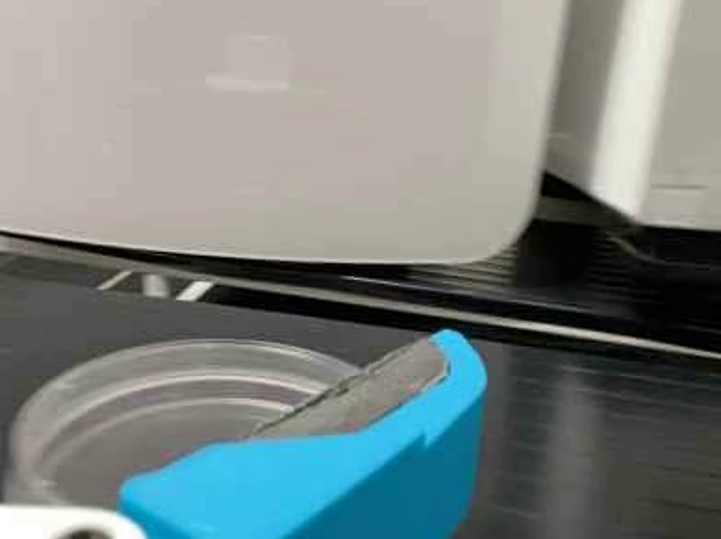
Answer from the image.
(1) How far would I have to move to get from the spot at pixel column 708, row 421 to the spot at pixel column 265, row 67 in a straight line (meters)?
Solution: 0.208 meters
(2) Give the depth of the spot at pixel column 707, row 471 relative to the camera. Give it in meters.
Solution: 0.239 meters
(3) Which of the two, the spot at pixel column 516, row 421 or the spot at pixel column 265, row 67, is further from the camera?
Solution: The spot at pixel column 265, row 67
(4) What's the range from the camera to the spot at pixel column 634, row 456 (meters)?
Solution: 0.243 meters
